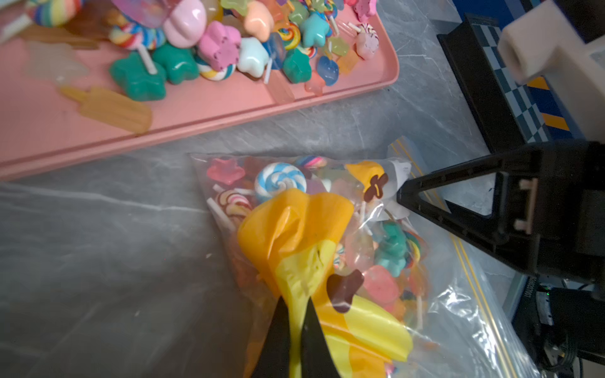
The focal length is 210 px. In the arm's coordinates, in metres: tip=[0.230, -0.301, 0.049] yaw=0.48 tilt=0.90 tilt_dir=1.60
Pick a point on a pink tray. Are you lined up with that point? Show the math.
Pink tray: at (49, 138)
Where the gripper would land if it went straight down: (270, 295)
Gap right in the image ≈ -0.105 m
Gap up in the image ≈ 0.063 m
Image right, in the arm's axes = (cos(yaw), sin(yaw)) = (cos(0.48), sin(0.48)) = (0.887, 0.462)
Image up, in the arm's axes = (-sin(yaw), cos(yaw)) = (-0.462, 0.887)
Move = gap right × image right + gap up × image up = -0.105 × (0.887, 0.462) + 0.063 × (-0.462, 0.887) = (-0.122, 0.007) m
New position = tip + move = (0.230, -0.301) + (-0.122, 0.007) = (0.108, -0.294) m
Distance to move = √((-0.122)² + 0.007²) = 0.122 m
Lined up (within 0.02 m)? 0.122 ≥ 0.02, so no
